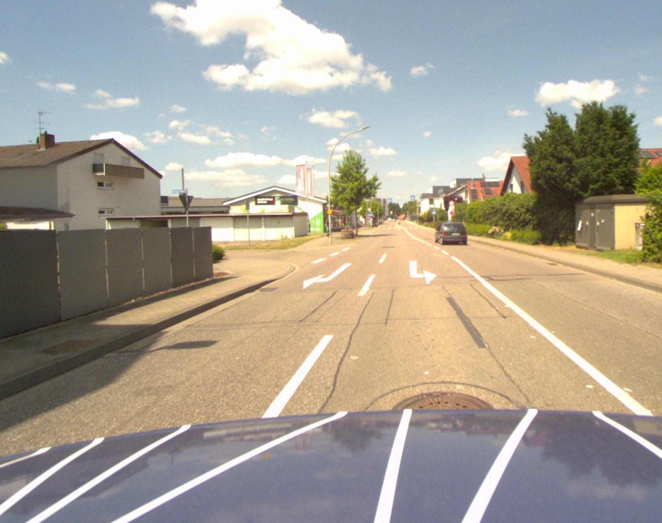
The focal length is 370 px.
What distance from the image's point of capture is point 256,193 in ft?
164

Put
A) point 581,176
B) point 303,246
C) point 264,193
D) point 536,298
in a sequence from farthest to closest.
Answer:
point 264,193
point 303,246
point 581,176
point 536,298

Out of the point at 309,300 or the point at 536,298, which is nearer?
the point at 536,298

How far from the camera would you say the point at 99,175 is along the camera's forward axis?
41546 millimetres

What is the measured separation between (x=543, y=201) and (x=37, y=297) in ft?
59.9

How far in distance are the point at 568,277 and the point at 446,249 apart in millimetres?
10249

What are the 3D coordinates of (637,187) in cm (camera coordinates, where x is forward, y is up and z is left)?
(1273, 296, -1263)

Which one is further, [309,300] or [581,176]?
[581,176]

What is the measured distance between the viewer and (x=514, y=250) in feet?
53.3

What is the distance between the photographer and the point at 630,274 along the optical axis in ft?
27.3

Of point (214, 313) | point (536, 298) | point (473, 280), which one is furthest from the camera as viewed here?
point (473, 280)

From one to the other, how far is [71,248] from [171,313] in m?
1.90

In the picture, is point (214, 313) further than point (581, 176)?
No

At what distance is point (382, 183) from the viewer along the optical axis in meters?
35.9

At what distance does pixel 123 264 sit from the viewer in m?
8.11

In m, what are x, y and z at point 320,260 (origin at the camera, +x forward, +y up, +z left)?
(17.17, 0.09, 0.25)

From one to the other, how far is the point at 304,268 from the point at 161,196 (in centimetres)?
3928

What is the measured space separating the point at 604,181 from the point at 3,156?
54.3 meters

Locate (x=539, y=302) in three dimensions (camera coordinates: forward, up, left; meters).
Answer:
(6.73, -0.84, -4.16)

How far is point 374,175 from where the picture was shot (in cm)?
3606

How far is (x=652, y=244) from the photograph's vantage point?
8.73 meters

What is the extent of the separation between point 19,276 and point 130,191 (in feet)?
140

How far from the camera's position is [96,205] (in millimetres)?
41859
